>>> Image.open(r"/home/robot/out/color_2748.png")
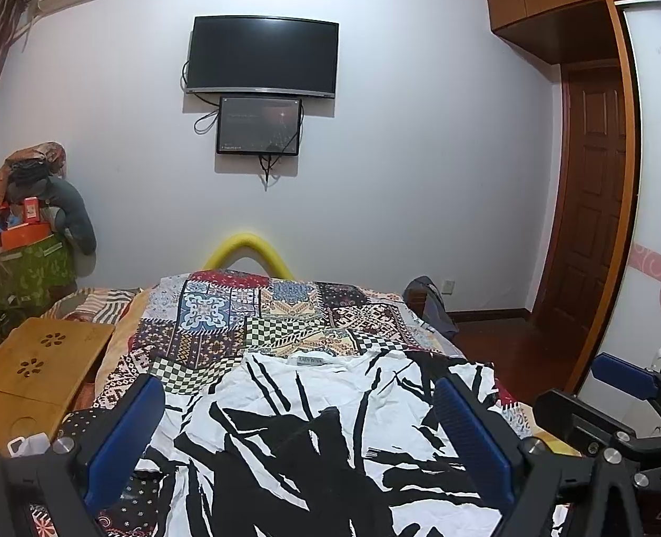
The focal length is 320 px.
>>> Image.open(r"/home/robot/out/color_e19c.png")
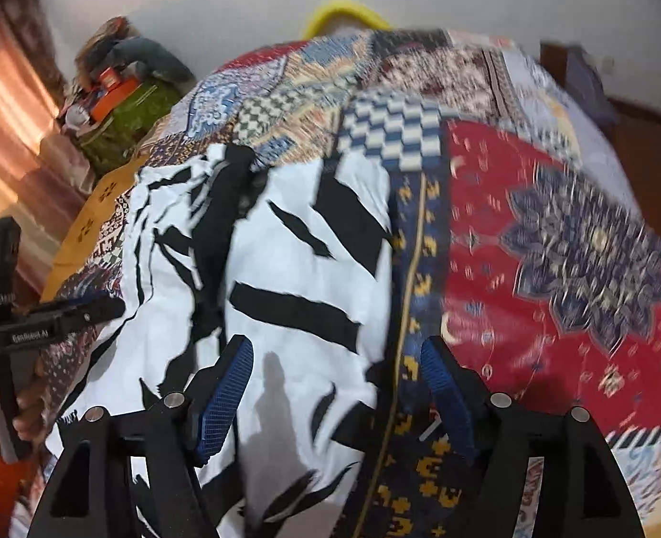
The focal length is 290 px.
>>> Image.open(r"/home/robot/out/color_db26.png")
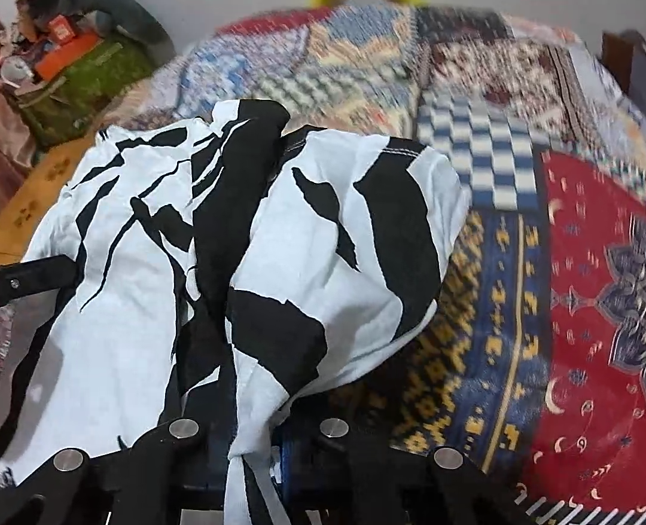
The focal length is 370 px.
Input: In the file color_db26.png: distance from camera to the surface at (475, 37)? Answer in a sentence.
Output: The estimated depth of the surface at (475, 37) from the camera is 41.4 cm.
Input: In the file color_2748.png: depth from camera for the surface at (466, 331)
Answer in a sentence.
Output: The surface at (466, 331) lies at roughly 204.6 cm from the camera.
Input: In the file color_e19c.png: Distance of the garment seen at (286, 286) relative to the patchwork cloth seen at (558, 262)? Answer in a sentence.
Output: A straight line from the patchwork cloth seen at (558, 262) to the garment seen at (286, 286) would be 14.2 cm long.
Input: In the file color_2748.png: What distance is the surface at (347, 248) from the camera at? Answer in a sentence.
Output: The surface at (347, 248) appears at a camera distance of 179.5 cm.
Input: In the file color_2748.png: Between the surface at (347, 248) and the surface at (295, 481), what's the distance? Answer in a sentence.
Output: The actual distance between the surface at (347, 248) and the surface at (295, 481) is close to 154.6 cm.
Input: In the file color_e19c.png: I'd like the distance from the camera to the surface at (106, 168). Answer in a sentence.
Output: The camera sees the surface at (106, 168) at a depth of 132.8 cm.
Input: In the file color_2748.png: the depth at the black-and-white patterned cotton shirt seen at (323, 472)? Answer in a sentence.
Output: Along the camera's viewing axis, the black-and-white patterned cotton shirt seen at (323, 472) is 31.0 cm out.
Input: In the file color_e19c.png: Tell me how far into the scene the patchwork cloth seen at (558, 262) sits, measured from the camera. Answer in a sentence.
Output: The patchwork cloth seen at (558, 262) sits 11.8 cm from the camera.
